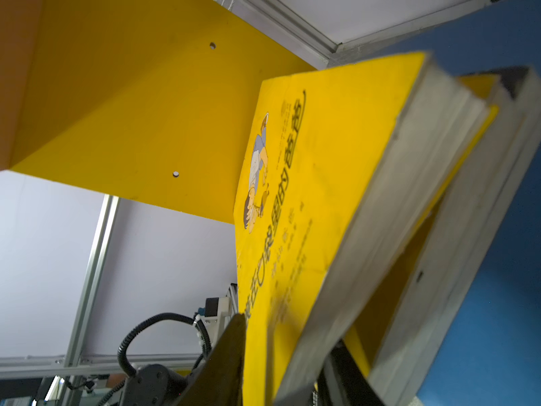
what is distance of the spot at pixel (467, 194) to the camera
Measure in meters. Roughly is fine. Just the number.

0.08

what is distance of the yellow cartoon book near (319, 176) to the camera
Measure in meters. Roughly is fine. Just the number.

0.07

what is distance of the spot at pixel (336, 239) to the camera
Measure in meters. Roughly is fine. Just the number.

0.06

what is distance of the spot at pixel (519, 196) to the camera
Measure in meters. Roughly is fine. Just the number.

0.09

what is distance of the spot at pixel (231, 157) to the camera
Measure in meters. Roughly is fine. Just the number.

0.26

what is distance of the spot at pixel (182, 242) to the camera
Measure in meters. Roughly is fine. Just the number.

0.68

